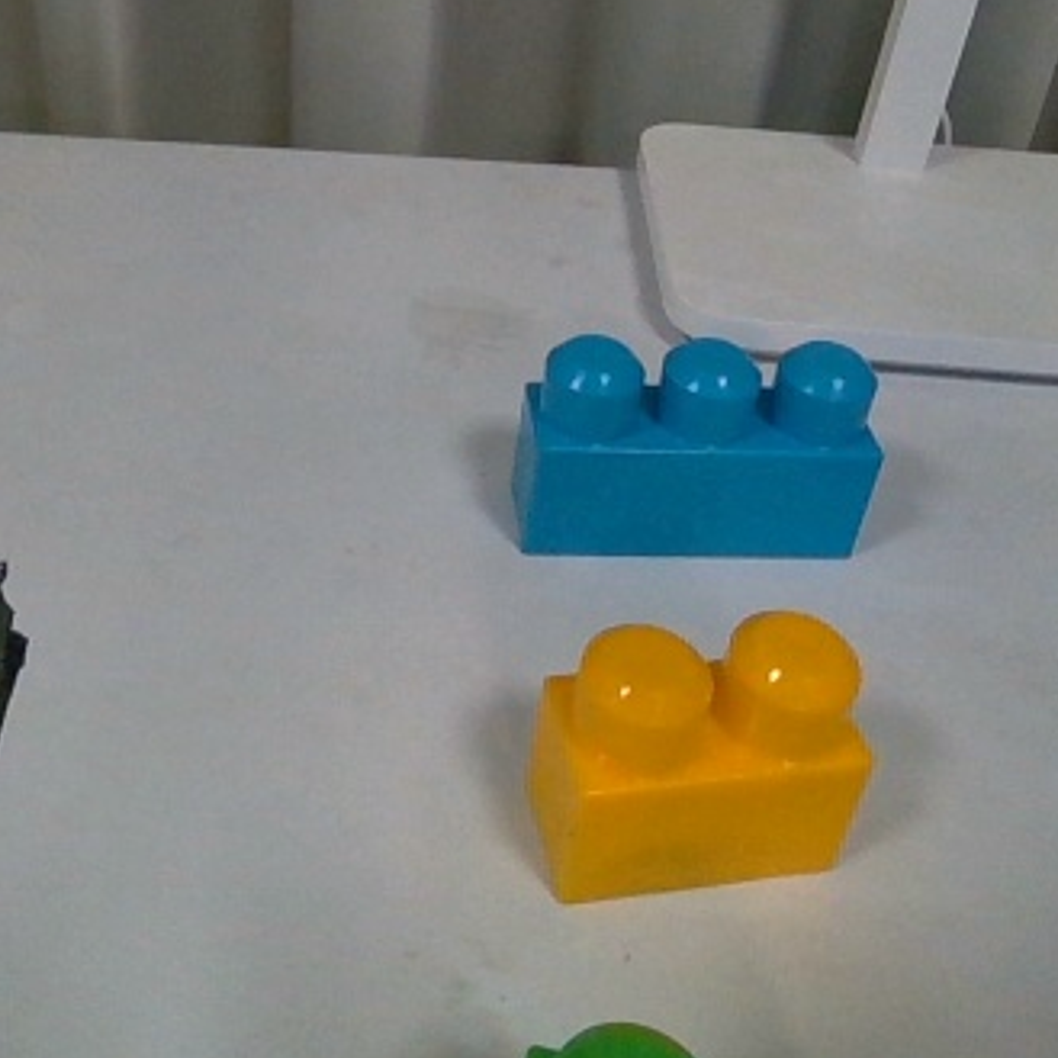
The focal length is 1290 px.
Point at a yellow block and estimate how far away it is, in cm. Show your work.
Position in the image: (683, 773)
Edges: (531, 773), (857, 731)
Size in the image = sqrt((857 - 531)^2 + (773 - 731)^2) = 329 px
Real size ≈ 6.9 cm
Depth = focal length * real size / size in the image = 1290 * 6.9 / 329 = 27.1 cm
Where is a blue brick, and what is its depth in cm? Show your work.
Position in the image: (705, 461)
Edges: (519, 446), (879, 446)
Size in the image = 879 - 519 = 360 px
Real size ≈ 9.9 cm
Depth = focal length * real size / size in the image = 1290 * 9.9 / 360 = 35.5 cm
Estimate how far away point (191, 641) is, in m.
0.336
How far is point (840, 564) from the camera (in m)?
0.372
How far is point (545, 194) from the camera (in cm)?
56.8
